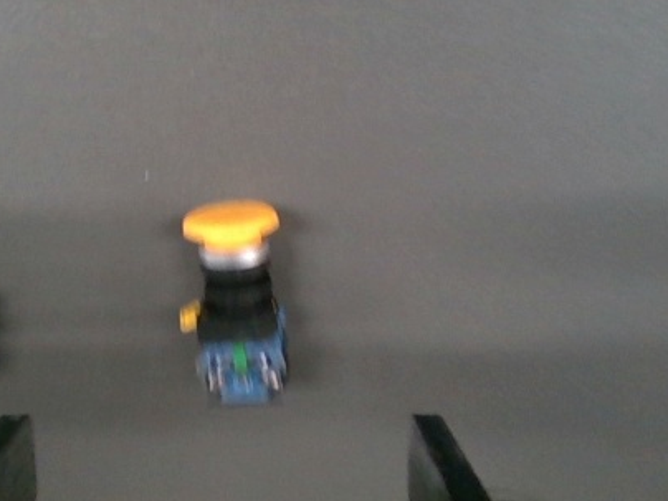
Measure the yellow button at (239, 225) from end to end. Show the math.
True size: about 3.8 cm
Endpoints: (184, 225), (278, 225)
Size in pixels = 278 - 184 = 94 px
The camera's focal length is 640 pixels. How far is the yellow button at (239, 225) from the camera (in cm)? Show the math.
Depth = focal length * true size / size in pixels = 640 * 3.8 / 94 = 25.9 cm
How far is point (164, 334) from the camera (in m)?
0.292
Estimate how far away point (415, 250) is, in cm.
27.3
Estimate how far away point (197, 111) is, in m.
0.271
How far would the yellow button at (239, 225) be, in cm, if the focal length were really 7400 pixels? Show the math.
Depth = focal length * true size / size in pixels = 7400 * 3.8 / 94 = 299.1 cm
